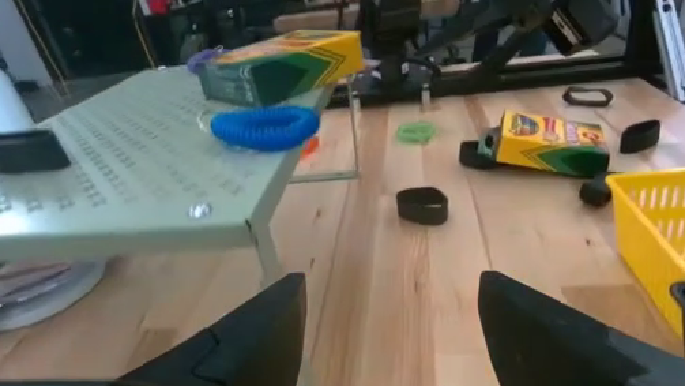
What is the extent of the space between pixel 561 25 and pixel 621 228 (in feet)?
0.461

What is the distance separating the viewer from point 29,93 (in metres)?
4.374

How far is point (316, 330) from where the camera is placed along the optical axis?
0.293m

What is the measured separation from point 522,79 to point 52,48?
5090 millimetres

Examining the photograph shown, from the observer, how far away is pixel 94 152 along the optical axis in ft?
0.825

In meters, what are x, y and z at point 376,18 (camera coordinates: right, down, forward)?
(0.049, -0.245, 0.631)

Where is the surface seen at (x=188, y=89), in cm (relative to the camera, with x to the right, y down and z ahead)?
(-12.1, -8.1, 35.6)

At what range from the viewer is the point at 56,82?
448.8cm

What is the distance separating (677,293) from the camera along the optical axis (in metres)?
0.211

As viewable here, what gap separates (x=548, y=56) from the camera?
0.780 meters

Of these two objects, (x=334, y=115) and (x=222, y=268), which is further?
(x=334, y=115)

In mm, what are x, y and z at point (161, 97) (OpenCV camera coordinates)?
(-138, -73, 345)

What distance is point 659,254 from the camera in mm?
238

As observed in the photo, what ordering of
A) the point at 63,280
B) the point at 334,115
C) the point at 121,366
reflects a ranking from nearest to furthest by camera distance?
the point at 121,366, the point at 63,280, the point at 334,115

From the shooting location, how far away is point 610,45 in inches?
27.36

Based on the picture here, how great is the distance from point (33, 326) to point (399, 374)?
28.9cm

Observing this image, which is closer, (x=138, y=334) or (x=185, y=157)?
(x=185, y=157)

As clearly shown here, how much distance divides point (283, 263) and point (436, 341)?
0.148m

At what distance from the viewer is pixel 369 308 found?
0.304m

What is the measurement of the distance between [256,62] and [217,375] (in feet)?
0.799

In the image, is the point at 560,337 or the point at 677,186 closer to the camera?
the point at 560,337

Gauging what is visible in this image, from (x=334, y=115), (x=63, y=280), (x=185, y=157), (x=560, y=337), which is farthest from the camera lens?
(x=334, y=115)

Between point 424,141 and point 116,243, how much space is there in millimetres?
429
